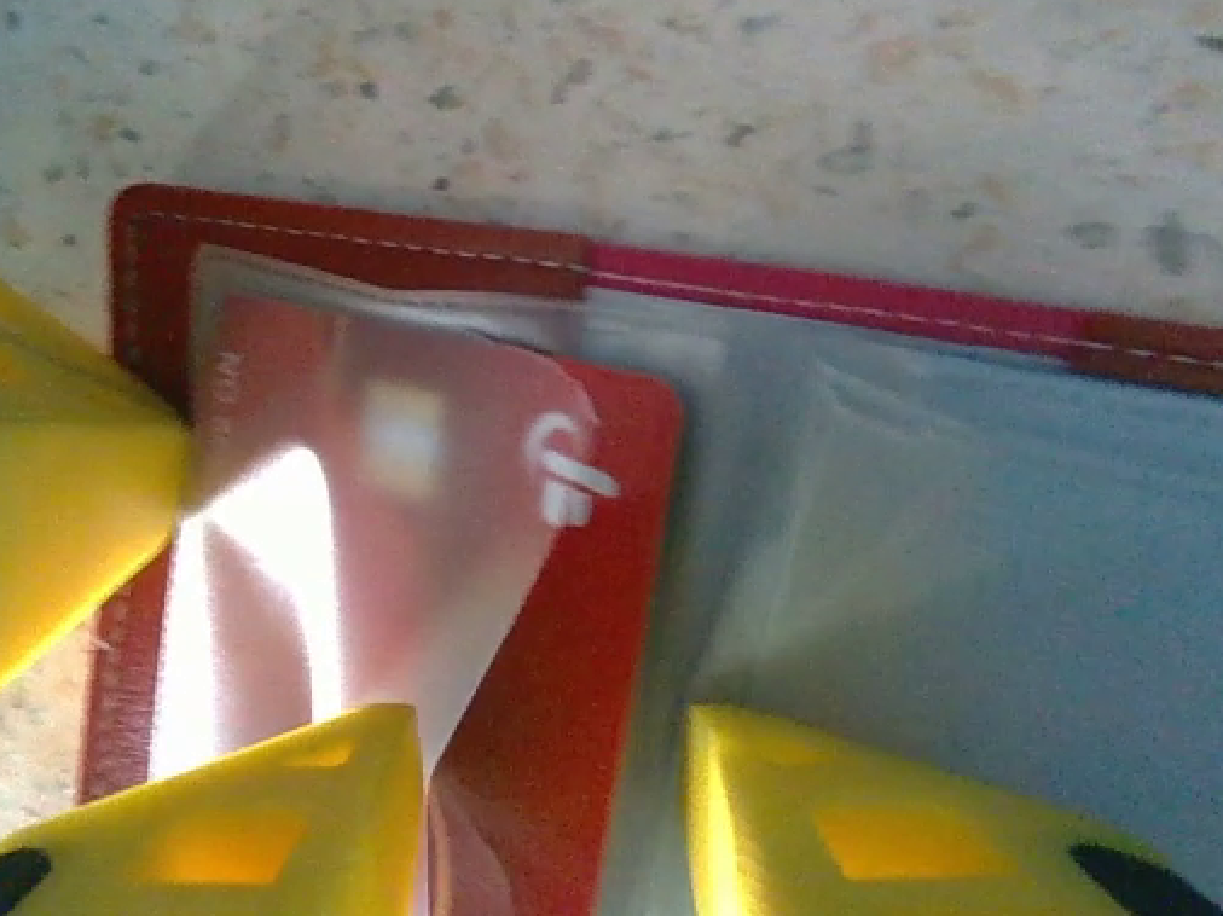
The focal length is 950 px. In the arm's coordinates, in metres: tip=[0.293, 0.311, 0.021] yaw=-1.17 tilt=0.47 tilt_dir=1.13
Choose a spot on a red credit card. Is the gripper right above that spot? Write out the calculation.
Red credit card: at (571, 658)
Where the gripper would land: (568, 725)
Offset right in the image ≈ 0.001 m
Offset up in the image ≈ 0.007 m
Image right, in the arm's axes = (cos(yaw), sin(yaw)) = (cos(-1.17), sin(-1.17)) = (0.390, -0.921)
Image up, in the arm's axes = (-sin(yaw), cos(yaw)) = (0.921, 0.390)
Move = offset right · image right + offset up · image up = 0.001 · (0.390, -0.921) + 0.007 · (0.921, 0.390) = (0.007, 0.002) m
Goal = tip + move = (0.293, 0.311) + (0.007, 0.002) = (0.300, 0.313) m
Distance to move = √(0.007² + 0.002²) = 0.007 m
Lined up (within 0.02 m)? 0.007 < 0.02, so yes
